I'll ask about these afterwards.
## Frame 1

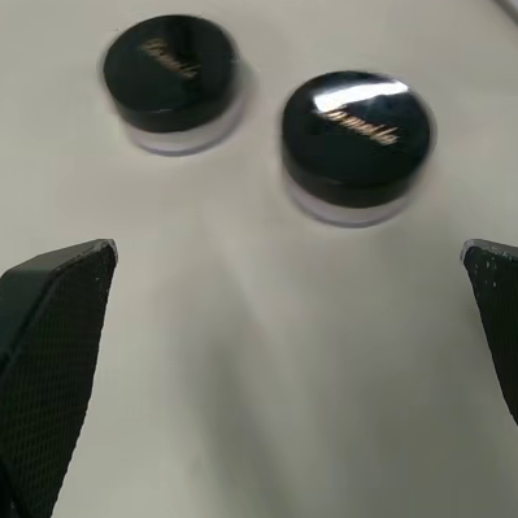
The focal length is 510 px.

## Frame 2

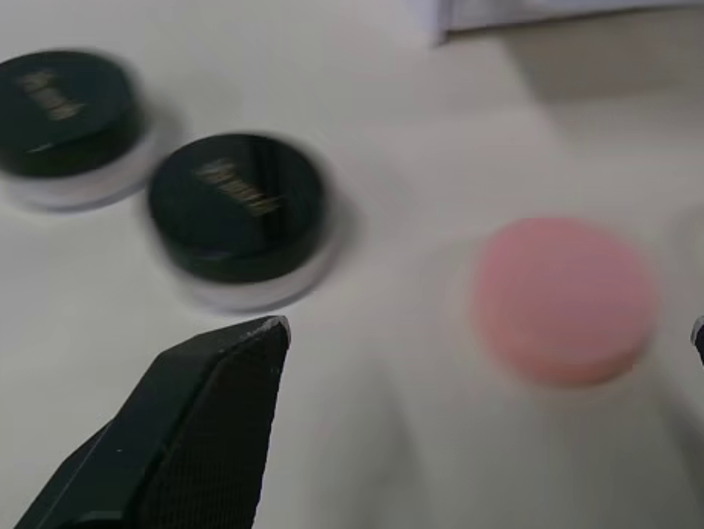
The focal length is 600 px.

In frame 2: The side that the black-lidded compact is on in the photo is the left.
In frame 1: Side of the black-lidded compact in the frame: right.
